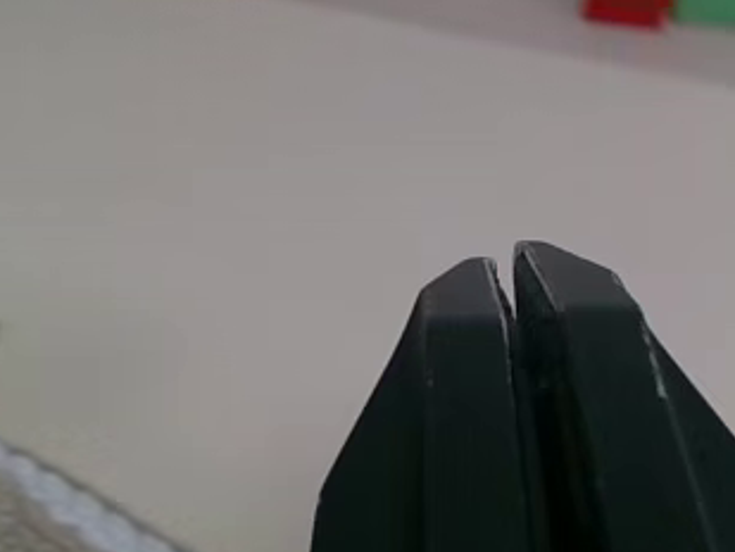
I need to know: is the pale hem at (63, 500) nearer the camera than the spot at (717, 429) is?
No
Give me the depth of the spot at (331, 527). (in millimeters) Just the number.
65
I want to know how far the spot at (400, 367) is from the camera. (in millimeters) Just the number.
81
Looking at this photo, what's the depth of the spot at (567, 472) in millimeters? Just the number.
66
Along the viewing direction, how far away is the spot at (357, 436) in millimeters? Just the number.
73
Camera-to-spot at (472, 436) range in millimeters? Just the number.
66
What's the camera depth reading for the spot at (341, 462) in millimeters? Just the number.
70
